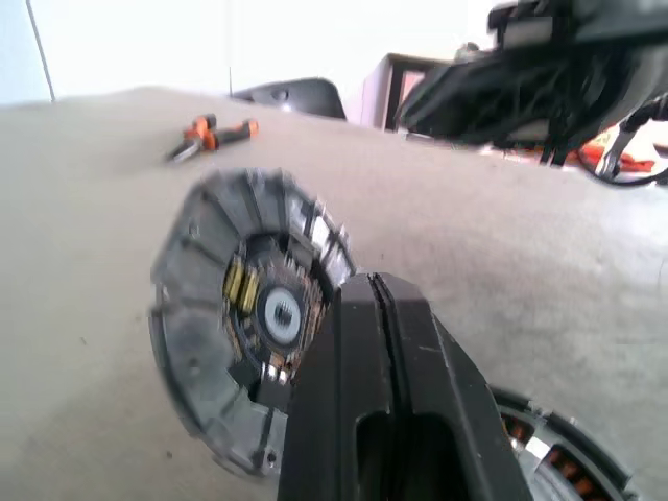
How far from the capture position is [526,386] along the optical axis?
0.210 meters

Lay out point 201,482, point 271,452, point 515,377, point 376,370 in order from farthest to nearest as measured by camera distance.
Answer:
point 515,377, point 201,482, point 271,452, point 376,370

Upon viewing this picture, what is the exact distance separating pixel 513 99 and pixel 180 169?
0.357m

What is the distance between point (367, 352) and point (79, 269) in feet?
0.860

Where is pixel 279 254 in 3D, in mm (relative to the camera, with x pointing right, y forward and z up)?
(-17, 136, -1)

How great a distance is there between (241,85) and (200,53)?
129mm

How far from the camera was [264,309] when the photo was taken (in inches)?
5.08

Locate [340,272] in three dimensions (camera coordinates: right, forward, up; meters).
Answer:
(0.004, 0.150, -0.008)

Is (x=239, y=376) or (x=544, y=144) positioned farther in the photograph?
(x=544, y=144)

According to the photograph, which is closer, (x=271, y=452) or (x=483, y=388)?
(x=483, y=388)

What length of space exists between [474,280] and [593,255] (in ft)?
0.432

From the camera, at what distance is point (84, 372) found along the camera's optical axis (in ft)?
0.640

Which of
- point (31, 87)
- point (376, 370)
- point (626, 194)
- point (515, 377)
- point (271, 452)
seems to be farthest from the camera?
point (31, 87)

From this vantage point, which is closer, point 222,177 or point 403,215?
point 222,177

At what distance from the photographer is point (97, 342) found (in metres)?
0.212

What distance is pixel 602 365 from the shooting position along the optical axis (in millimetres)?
229

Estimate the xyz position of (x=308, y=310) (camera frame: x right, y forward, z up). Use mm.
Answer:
(-8, 140, -20)

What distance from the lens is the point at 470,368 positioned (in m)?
0.067

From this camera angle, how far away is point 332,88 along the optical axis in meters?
1.102

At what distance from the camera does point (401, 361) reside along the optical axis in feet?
0.210

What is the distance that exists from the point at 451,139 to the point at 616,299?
0.219m

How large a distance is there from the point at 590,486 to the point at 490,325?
10.7 cm

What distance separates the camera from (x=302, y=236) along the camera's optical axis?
0.141 meters
